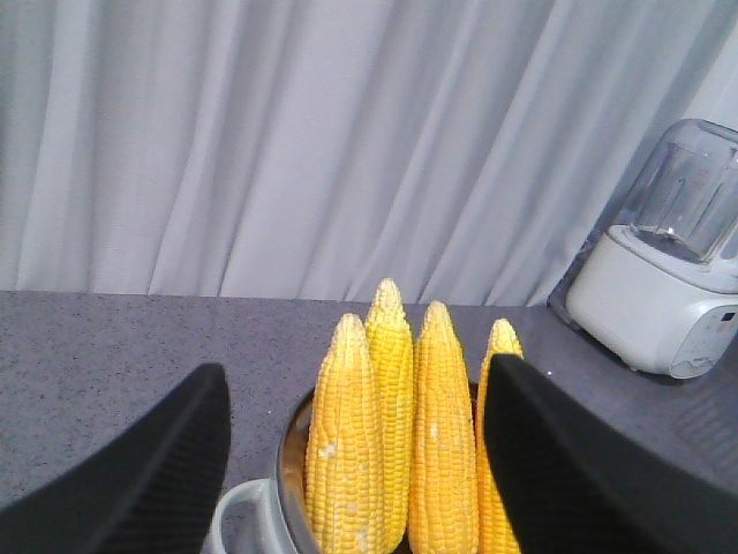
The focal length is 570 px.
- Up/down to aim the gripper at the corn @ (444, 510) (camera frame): down
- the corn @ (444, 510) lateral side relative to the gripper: right
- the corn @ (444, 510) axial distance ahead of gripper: 7.7 in
